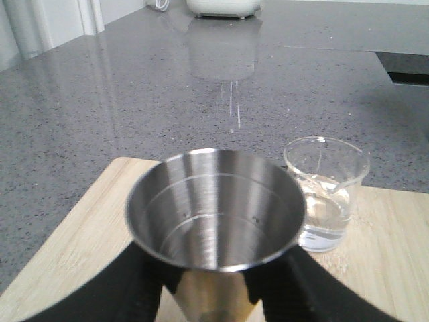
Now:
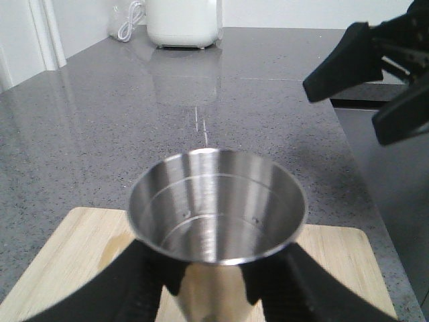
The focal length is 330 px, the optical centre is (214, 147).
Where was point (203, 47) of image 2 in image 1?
[243, 17]
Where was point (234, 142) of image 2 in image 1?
[282, 106]
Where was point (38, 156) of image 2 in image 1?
[78, 111]
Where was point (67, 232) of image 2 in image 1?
[110, 180]
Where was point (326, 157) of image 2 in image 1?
[386, 124]
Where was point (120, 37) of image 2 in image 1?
[158, 6]
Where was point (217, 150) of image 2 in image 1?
moved
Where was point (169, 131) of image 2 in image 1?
[210, 94]
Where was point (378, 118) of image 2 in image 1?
moved
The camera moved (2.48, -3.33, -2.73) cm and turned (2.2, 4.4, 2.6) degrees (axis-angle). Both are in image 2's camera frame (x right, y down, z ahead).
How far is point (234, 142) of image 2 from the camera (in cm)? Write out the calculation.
Same point in image 1: (282, 106)
Lens distortion: small
Without the rotation = (282, 106) rotated by (-2.2, -4.4, -2.6) degrees = (254, 117)
Shift in y = 117 - 142 = -25 px
Pixels from centre = 117 - 147 = -30 px
Depth = (focal length * move down - pixels from centre * move ahead) / shift = (330 * (-3.33) - (-30) * (-2.73)) / (-25) = (-1098.9 - 81.9) / (-25) = -1180.8 / (-25) = 47.2 cm
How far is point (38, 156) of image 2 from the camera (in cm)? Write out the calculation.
Same point in image 1: (78, 111)
Lens distortion: small
Without the rotation = (78, 111) rotated by (-2.2, -4.4, -2.6) degrees = (47, 130)
Shift in y = 130 - 156 = -26 px
Pixels from centre = 130 - 147 = -17 px
Depth = (focal length * move down - pixels from centre * move ahead) / shift = (330 * (-3.33) - (-17) * (-2.73)) / (-26) = (-1098.9 - 46.41) / (-26) = -1145.31 / (-26) = 44.1 cm
